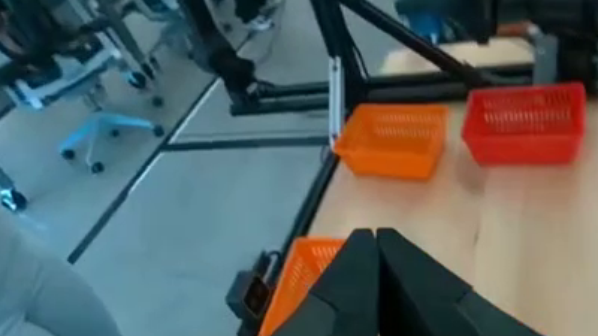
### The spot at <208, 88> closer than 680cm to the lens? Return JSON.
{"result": true}

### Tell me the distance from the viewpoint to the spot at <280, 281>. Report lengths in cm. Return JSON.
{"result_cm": 56.4}

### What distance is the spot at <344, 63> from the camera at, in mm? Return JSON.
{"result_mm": 829}

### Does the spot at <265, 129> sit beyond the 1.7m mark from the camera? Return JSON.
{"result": true}

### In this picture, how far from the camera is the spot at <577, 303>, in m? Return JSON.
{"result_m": 0.472}

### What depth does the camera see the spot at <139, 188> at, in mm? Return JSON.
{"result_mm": 2629}

